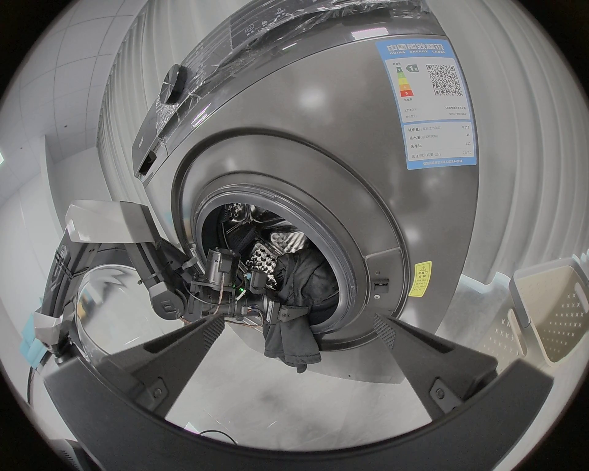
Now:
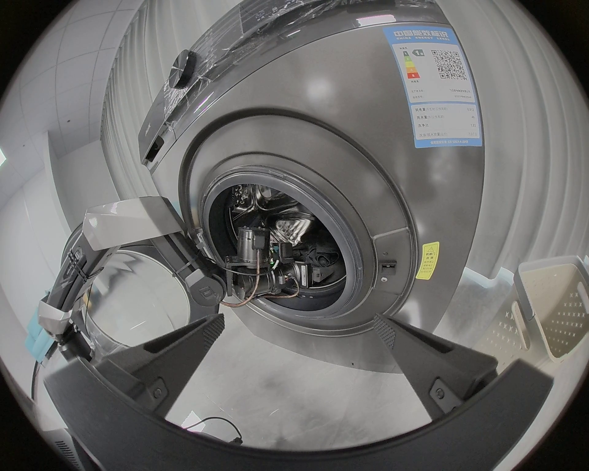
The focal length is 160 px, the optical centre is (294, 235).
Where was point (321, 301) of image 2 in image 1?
[316, 315]
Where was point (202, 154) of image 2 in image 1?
[194, 171]
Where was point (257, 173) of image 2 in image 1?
[248, 192]
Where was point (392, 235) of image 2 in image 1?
[384, 255]
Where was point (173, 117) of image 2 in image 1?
[165, 133]
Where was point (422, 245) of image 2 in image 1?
[414, 264]
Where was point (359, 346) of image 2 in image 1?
[355, 358]
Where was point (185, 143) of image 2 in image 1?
[176, 159]
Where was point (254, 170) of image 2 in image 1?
[245, 190]
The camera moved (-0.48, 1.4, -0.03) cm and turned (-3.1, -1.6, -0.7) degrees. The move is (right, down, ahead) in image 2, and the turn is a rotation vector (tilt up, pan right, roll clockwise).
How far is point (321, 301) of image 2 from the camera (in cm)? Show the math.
In image 1: (316, 315)
Lens distortion: too large to triangulate
Depth by eye ≈ 33.3 cm
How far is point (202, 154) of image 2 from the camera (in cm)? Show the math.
In image 1: (194, 171)
Lens distortion: too large to triangulate
Depth by eye ≈ 20.6 cm
